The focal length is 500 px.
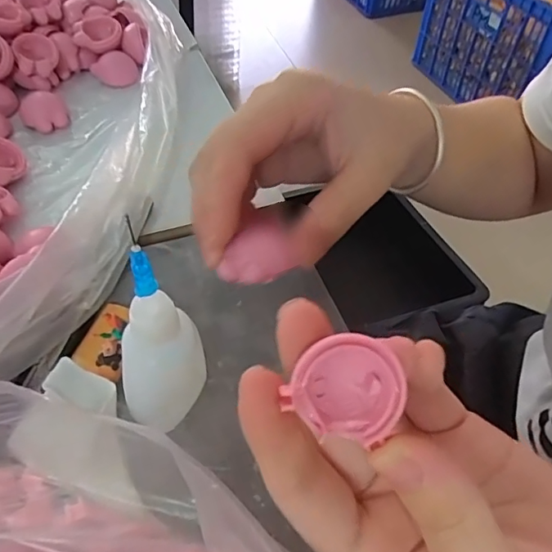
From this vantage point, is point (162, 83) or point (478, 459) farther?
point (162, 83)

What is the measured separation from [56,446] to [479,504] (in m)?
0.136

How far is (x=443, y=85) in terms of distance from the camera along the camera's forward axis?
1.907m

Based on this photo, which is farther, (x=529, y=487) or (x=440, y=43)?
(x=440, y=43)

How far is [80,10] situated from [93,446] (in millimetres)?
322

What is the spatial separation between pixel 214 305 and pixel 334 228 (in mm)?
71

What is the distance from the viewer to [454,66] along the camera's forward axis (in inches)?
71.49

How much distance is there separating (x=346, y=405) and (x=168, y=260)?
0.147m

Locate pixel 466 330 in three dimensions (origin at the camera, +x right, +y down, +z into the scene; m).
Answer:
(0.153, 0.044, 0.414)

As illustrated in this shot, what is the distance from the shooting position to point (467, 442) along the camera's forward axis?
170mm

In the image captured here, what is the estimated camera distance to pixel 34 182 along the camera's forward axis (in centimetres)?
28.2

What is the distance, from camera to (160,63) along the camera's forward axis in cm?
34.0

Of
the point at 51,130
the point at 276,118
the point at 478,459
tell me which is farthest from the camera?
the point at 51,130

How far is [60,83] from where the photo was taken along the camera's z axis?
348mm

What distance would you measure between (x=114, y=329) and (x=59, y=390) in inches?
1.46

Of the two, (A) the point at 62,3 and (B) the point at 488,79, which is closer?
(A) the point at 62,3

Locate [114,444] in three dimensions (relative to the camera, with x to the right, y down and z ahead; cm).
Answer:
(-6.1, 6.3, 18.8)

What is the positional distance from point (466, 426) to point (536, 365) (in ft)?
0.672

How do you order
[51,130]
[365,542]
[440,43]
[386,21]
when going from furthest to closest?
1. [386,21]
2. [440,43]
3. [51,130]
4. [365,542]

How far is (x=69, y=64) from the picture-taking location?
34.7 cm

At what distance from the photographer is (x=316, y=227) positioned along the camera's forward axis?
0.670 ft

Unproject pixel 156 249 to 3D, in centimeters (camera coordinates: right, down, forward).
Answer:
(-6.3, -1.4, 26.2)

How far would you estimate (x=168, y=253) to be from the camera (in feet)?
0.857
